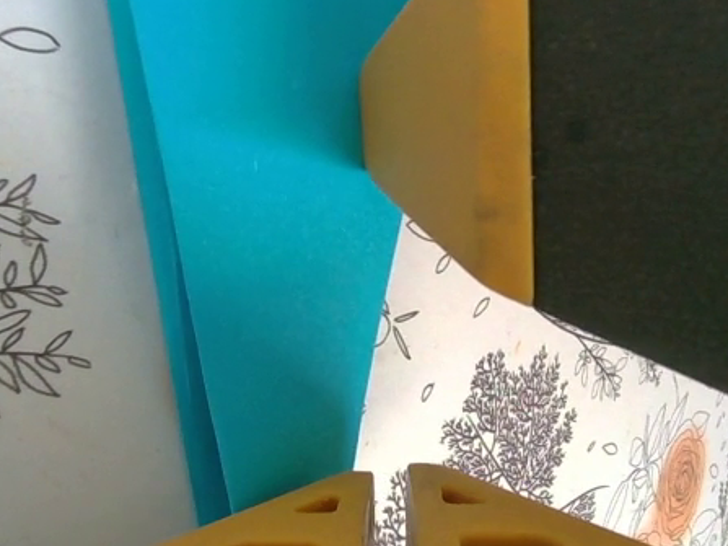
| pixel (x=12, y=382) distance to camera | 7 cm |
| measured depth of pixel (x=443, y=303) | 12 cm |
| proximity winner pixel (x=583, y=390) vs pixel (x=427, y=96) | Pixel (x=427, y=96) |
